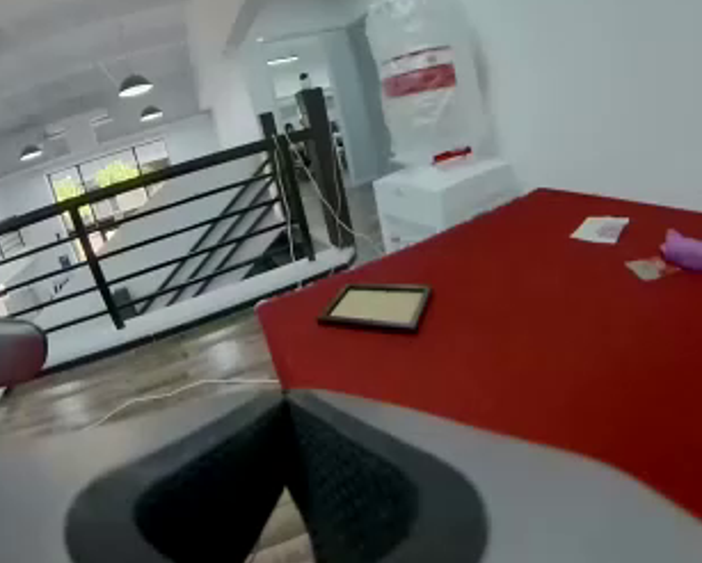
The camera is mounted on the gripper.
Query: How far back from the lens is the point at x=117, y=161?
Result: Roughly 175.3in.
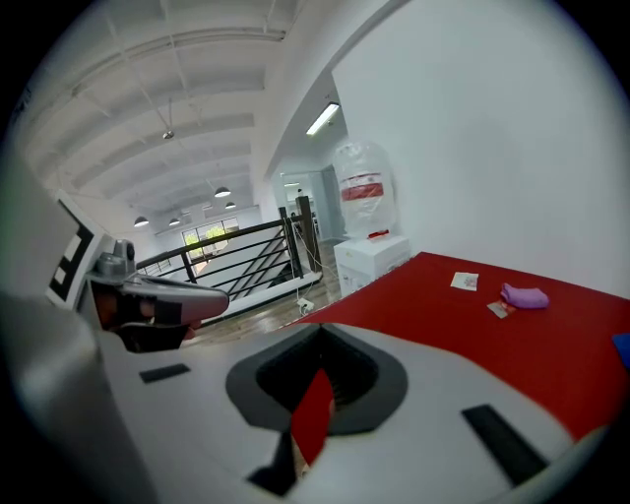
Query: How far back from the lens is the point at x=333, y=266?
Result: Roughly 110.5in.
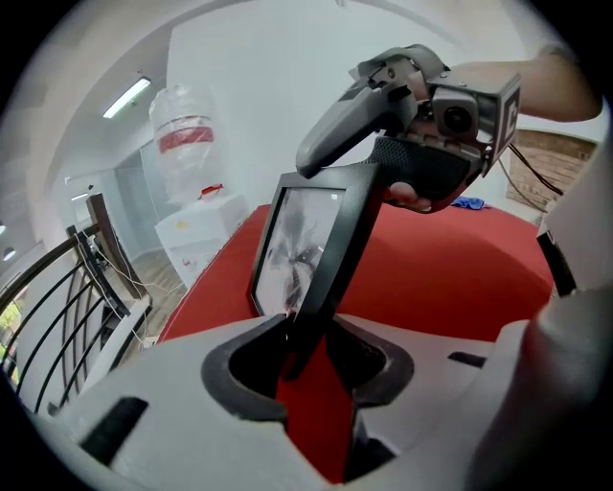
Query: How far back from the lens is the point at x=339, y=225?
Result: Roughly 2.9in.
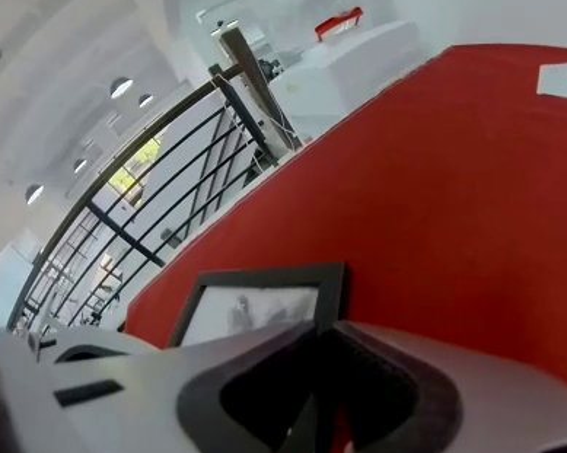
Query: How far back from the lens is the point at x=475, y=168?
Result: Roughly 5.0in.
